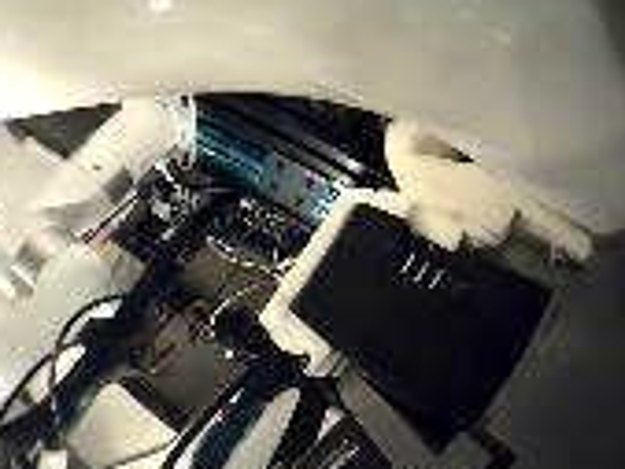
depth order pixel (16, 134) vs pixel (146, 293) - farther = pixel (16, 134)
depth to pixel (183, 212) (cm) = 51.3
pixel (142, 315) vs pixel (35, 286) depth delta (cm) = 8.7
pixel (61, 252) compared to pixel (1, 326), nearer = pixel (1, 326)
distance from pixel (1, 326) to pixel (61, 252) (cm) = 9.7
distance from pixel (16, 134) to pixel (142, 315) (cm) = 394.9
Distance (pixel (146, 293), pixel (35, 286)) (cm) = 12.5
